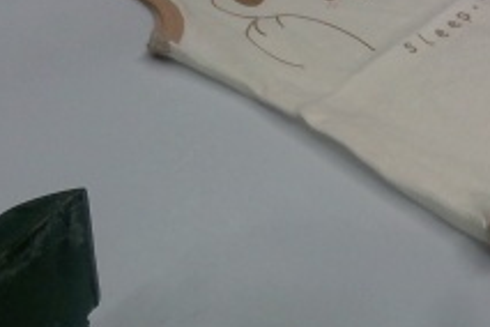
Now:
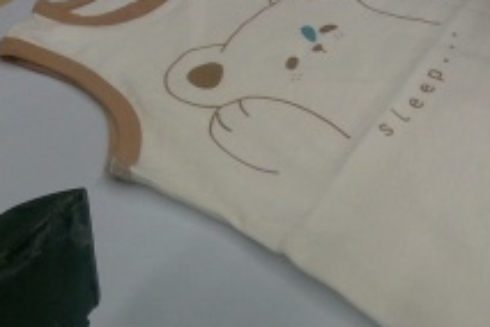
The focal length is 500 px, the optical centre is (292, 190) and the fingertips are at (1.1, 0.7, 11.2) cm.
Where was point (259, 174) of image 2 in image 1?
[286, 66]
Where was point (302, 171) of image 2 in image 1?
[326, 67]
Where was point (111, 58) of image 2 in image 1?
out of view
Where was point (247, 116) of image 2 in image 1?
[282, 27]
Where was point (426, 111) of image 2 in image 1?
[451, 40]
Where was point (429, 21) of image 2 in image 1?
out of view
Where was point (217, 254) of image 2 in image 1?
[237, 115]
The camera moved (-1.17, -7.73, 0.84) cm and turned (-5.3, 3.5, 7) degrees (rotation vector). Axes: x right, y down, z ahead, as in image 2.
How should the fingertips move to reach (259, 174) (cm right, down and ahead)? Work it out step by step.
Match in image 1: (286, 66)
Lens distortion: small
Without the rotation = (286, 66) rotated by (5.3, -3.5, -7) degrees = (236, 19)
Shift in y = 19 - 174 = -155 px
Pixels from centre = 19 - 190 = -171 px
Depth = (focal length · move down - pixels from centre · move ahead) / shift = (500 · (-7.73) - (-171) · 0.84) / (-155) = (-3865 - (-143.64)) / (-155) = -3721.36 / (-155) = 24.0 cm
Right of the camera = (x - centre x) · depth / focal length = (259 - 292) · 24.0 / 500 = -1.6 cm
Down from the camera = (y - centre y) · depth / focal length = (174 - 190) · 24.0 / 500 = -0.8 cm
Offset = (right, down, depth) - fingertips = (-1.6, -0.8, 24.0) - (1.1, 0.7, 11.2) = (-2.7, -1.5, 12.8) cm
Between the fingers? no
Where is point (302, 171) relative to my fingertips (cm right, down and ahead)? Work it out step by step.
Match in image 1: (326, 67)
Lens distortion: small
Without the rotation = (326, 67) rotated by (5.3, -3.5, -7) degrees = (277, 16)
Shift in y = 16 - 171 = -155 px
Pixels from centre = 16 - 190 = -174 px
Depth = (focal length · move down - pixels from centre · move ahead) / shift = (500 · (-7.73) - (-174) · 0.84) / (-155) = (-3865 - (-146.16)) / (-155) = -3718.84 / (-155) = 24.0 cm
Right of the camera = (x - centre x) · depth / focal length = (302 - 292) · 24.0 / 500 = 0.5 cm
Down from the camera = (y - centre y) · depth / focal length = (171 - 190) · 24.0 / 500 = -0.9 cm
Offset = (right, down, depth) - fingertips = (0.5, -0.9, 24.0) - (1.1, 0.7, 11.2) = (-0.6, -1.6, 12.8) cm
Between the fingers? no
